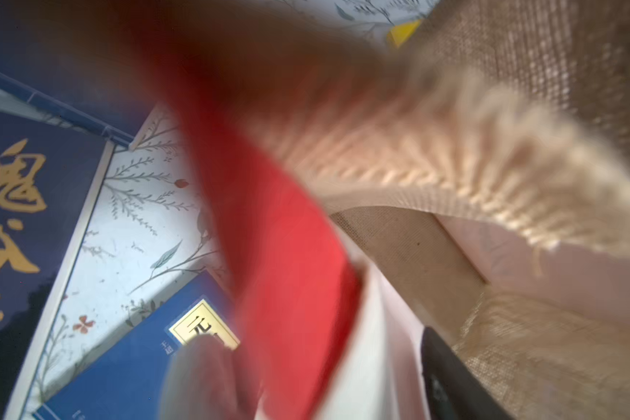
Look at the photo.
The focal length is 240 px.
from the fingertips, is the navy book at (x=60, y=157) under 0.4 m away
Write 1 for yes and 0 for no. 1
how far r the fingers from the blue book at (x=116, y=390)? Approximately 0.192 m.
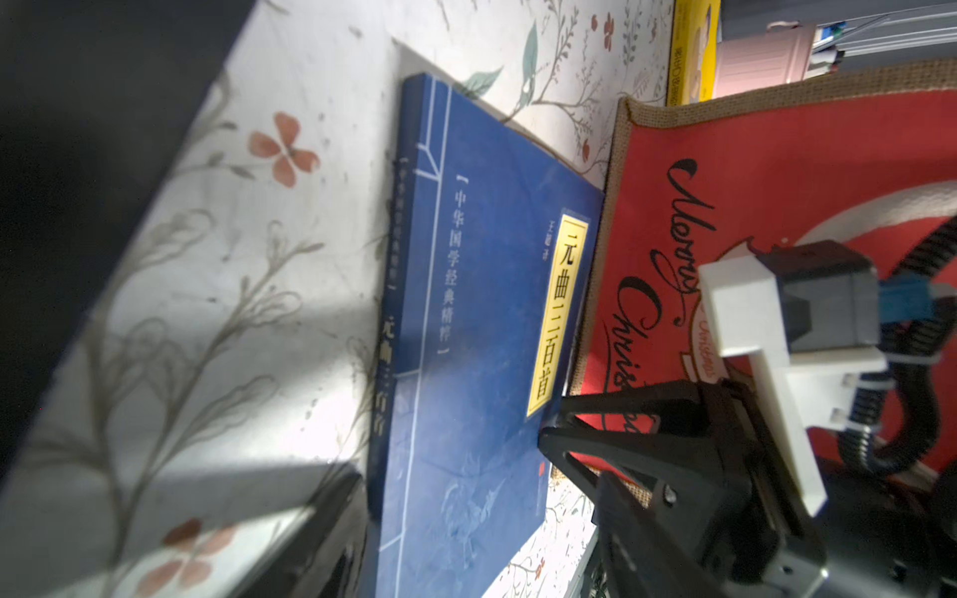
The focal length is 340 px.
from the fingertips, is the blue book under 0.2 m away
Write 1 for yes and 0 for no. 1
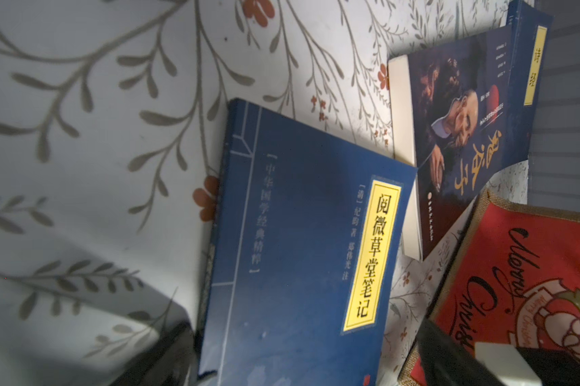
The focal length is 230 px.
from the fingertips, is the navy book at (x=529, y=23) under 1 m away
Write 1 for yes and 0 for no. 1
